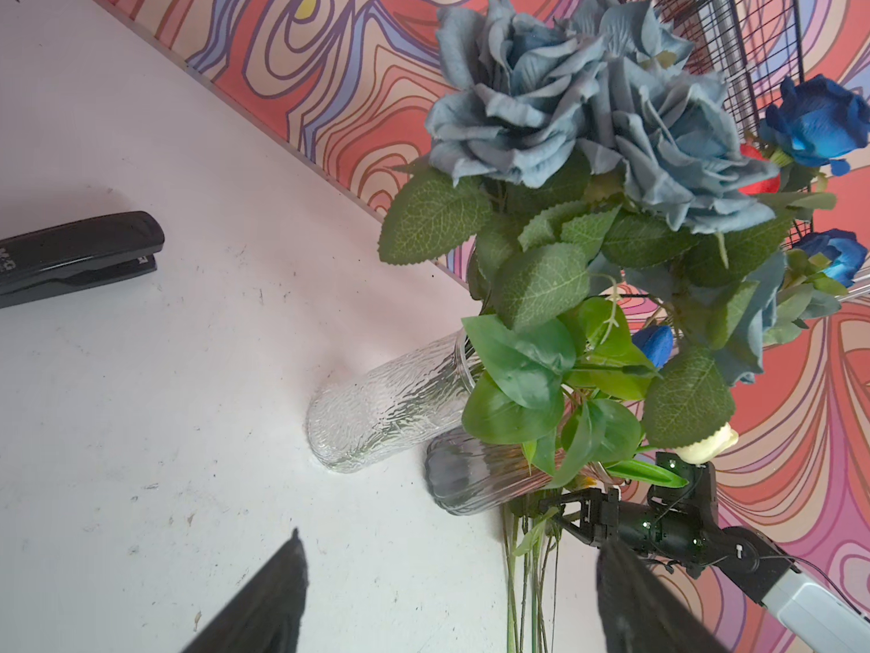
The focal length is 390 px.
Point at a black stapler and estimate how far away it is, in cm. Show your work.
Location: (63, 258)
Edge pixels: (57, 226), (72, 291)
Size in pixels = sqrt((72 - 57)^2 + (291 - 226)^2) = 67 px
True size: about 4.4 cm
Distance = focal length * true size / size in pixels = 390 * 4.4 / 67 = 25.6 cm
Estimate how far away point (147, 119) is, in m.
0.372
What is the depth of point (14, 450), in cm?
23.5
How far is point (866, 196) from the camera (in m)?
0.625
